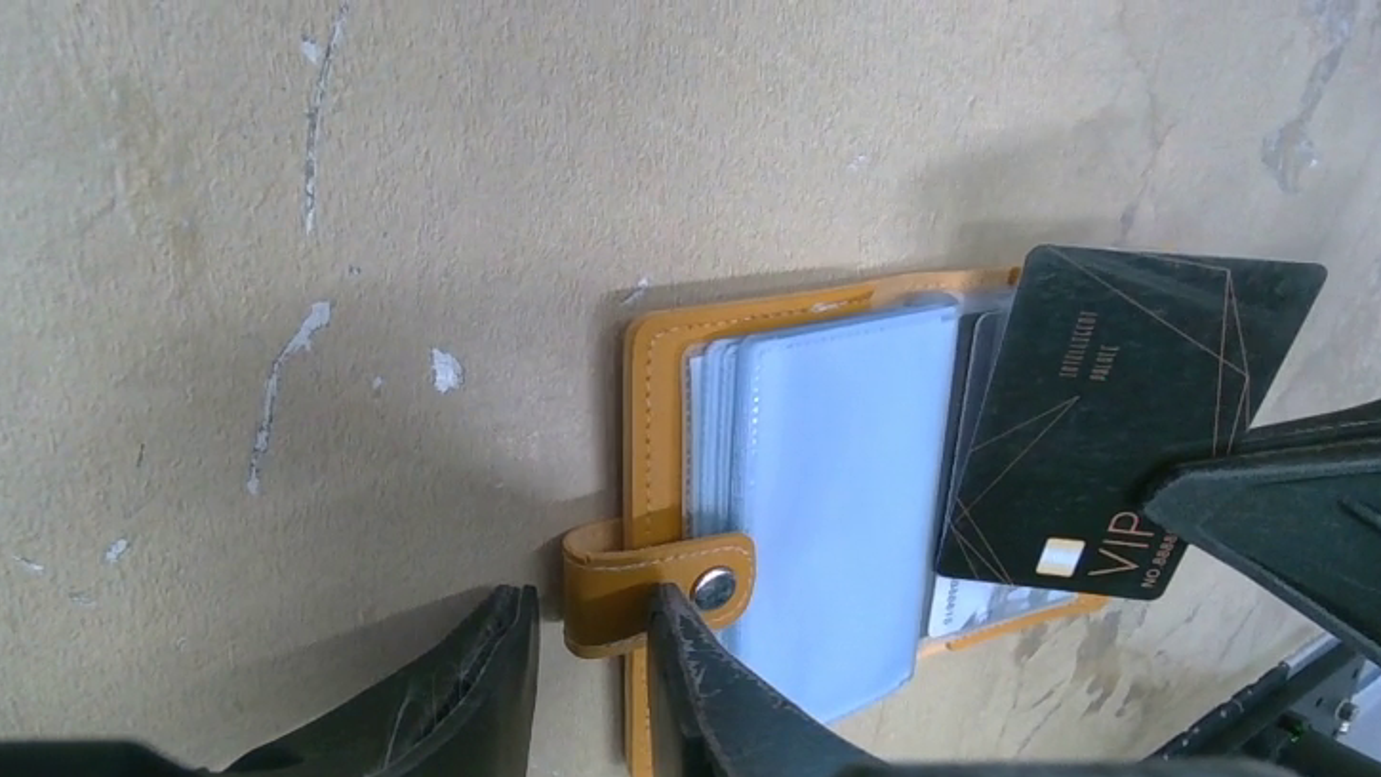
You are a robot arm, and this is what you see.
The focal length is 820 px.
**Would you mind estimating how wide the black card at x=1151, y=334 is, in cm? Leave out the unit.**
5.4

